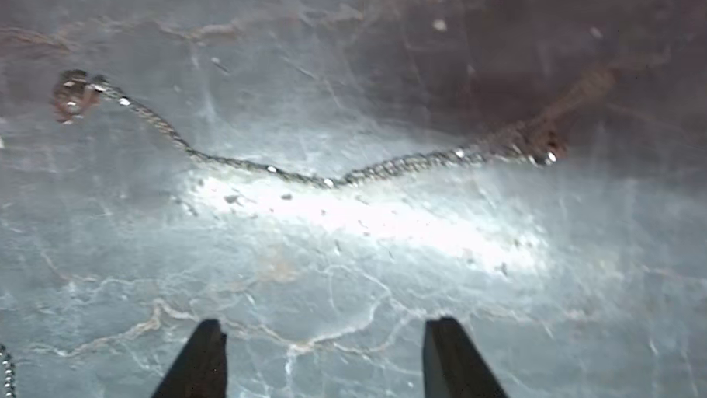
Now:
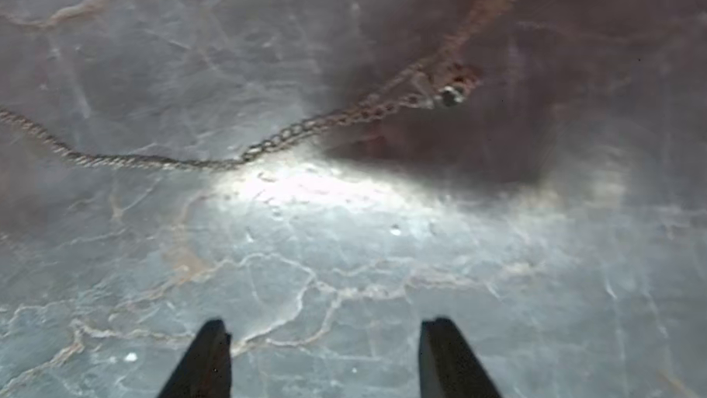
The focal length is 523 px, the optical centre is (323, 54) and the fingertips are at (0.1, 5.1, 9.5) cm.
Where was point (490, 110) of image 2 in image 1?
[573, 174]
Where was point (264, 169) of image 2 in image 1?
[362, 192]
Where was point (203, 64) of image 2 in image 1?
[326, 94]
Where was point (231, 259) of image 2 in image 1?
[316, 266]
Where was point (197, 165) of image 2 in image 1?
[302, 179]
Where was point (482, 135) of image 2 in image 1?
[562, 195]
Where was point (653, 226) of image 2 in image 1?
[698, 297]
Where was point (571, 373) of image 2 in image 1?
out of view
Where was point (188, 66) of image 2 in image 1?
[312, 93]
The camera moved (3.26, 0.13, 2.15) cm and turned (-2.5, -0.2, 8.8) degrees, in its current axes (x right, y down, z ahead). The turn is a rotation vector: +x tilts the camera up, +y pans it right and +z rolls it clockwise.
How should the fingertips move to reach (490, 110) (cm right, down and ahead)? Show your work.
Match in image 1: (573, 174)
Lens distortion: small
Without the rotation = (573, 174) rotated by (2.5, 0.2, -8.8) degrees = (587, 111)
Parallax in x = 587 - 490 = 97 px
Pixels from centre = 587 - 323 = 264 px
Depth = (focal length * move right - pixels from centre * move ahead) / parallax = (523 * 3.26 - 264 * 2.15) / 97 = (1704.98 - 567.6) / 97 = 1137.38 / 97 = 11.7 cm
Right of the camera = (x - centre x) * depth / focal length = (490 - 323) * 11.7 / 523 = 3.7 cm
Down from the camera = (y - centre y) * depth / focal length = (110 - 54) * 11.7 / 523 = 1.3 cm
Offset = (right, down, depth) - fingertips = (3.7, 1.3, 11.7) - (0.1, 5.1, 9.5) = (3.6, -3.8, 2.2) cm
Would the fingertips close on that exact spot? no
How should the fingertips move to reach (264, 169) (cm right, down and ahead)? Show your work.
Match in image 1: (362, 192)
Lens distortion: small
Without the rotation = (362, 192) rotated by (2.5, 0.2, -8.8) degrees = (382, 160)
Parallax in x = 382 - 264 = 118 px
Pixels from centre = 382 - 323 = 59 px
Depth = (focal length * move right - pixels from centre * move ahead) / parallax = (523 * 3.26 - 59 * 2.15) / 118 = (1704.98 - 126.85) / 118 = 1578.13 / 118 = 13.4 cm
Right of the camera ~ -1.5 cm
Down from the camera ~ 2.7 cm
Offset = (right, down, depth) - fingertips = (-1.5, 2.7, 13.4) - (0.1, 5.1, 9.5) = (-1.6, -2.4, 3.9) cm
Would the fingertips close on that exact spot? no
